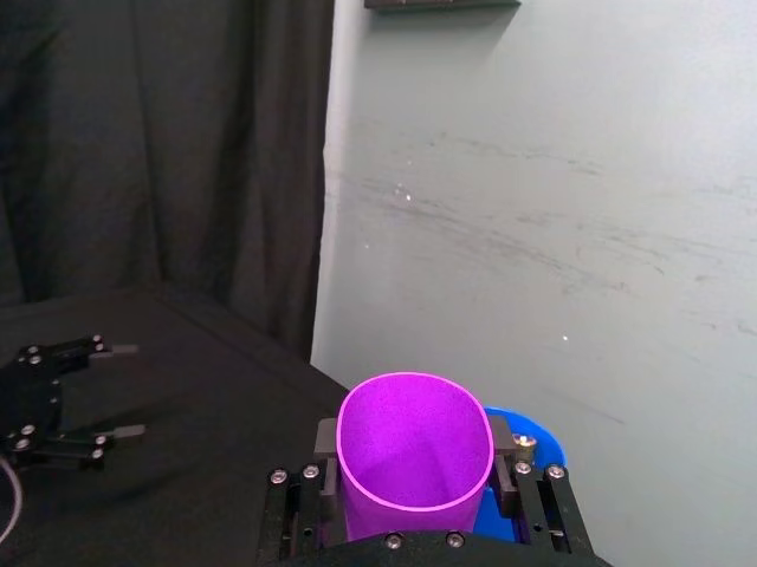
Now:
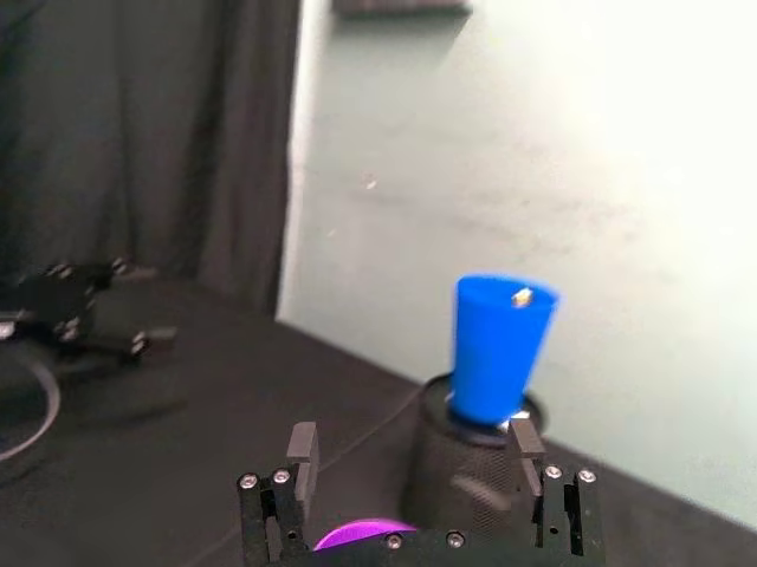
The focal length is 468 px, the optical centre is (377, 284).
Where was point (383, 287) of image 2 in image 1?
[419, 307]
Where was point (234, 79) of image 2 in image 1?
[262, 86]
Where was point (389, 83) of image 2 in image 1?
[427, 85]
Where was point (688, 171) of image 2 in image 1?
out of view
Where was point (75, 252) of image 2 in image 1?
[105, 273]
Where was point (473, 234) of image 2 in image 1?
[516, 259]
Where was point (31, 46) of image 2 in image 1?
[50, 72]
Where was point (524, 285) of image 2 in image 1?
[529, 425]
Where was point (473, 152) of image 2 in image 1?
[519, 167]
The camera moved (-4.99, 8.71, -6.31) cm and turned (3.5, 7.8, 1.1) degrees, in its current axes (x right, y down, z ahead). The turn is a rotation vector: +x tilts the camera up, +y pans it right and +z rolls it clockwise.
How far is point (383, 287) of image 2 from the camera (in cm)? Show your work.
Same point in image 1: (419, 307)
Lens distortion: small
Corrected for the turn = (419, 307) rotated by (-3.5, -7.8, -1.1) degrees = (356, 336)
Shift in y = 336 - 287 = 49 px
Pixels from centre = 336 - 284 = 52 px
Depth = (focal length · move down - pixels from centre · move ahead) / shift = (468 · 8.71 - 52 · (-6.31)) / 49 = (4076.28 - (-328.12)) / 49 = 4404.4 / 49 = 89.9 cm
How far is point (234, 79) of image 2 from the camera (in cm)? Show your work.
Same point in image 1: (262, 86)
Lens distortion: small
Corrected for the turn = (262, 86) rotated by (-3.5, -7.8, -1.1) degrees = (192, 114)
Shift in x = 192 - 234 = -42 px
Pixels from centre = 192 - 377 = -185 px
Depth = (focal length · move right - pixels from centre · move ahead) / shift = (468 · (-4.99) - (-185) · (-6.31)) / (-42) = (-2335.32 - 1167.35) / (-42) = -3502.67 / (-42) = 83.4 cm
